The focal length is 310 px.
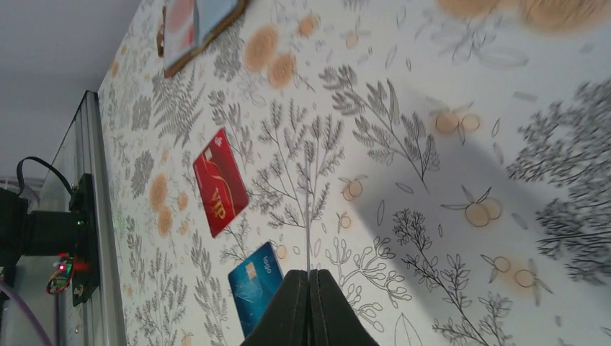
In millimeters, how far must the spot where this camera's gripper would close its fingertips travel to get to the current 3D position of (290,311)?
30

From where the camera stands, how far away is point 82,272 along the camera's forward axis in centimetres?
42.0

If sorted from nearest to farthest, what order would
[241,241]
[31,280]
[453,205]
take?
[453,205]
[241,241]
[31,280]

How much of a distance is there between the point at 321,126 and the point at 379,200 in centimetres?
6.6

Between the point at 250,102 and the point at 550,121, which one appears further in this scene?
the point at 250,102

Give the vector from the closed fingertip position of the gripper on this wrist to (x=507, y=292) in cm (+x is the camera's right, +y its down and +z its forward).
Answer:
(8.1, 1.4, 3.2)

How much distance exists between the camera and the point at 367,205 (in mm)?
175

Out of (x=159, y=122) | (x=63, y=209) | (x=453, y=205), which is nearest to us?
(x=453, y=205)

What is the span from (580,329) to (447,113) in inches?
3.98

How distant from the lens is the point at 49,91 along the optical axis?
587 mm

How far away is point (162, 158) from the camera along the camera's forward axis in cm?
35.3

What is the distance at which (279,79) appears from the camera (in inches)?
9.60

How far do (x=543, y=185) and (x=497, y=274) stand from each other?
0.136 ft

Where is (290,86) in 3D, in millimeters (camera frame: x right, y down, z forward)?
(-12, -67, 233)

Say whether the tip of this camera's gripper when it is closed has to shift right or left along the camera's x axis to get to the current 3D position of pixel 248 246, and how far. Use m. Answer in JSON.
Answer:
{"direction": "left", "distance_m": 0.046}

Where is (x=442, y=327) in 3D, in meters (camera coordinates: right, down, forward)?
(0.062, 0.069, 0.140)

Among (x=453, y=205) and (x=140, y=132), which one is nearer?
(x=453, y=205)

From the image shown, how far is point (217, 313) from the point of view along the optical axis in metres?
0.244

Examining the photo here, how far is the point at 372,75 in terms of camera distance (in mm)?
188

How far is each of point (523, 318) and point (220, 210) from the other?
215 millimetres

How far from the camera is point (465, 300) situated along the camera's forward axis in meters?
0.136

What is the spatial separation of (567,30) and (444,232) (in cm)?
10.0

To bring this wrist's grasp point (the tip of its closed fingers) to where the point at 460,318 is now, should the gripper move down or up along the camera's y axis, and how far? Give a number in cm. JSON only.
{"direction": "down", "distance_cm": 3.0}

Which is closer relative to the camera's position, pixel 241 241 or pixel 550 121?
pixel 550 121

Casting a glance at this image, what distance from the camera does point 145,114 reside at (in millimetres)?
408

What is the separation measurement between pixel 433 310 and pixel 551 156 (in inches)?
3.30

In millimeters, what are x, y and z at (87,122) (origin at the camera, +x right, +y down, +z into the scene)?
(-412, -101, 575)
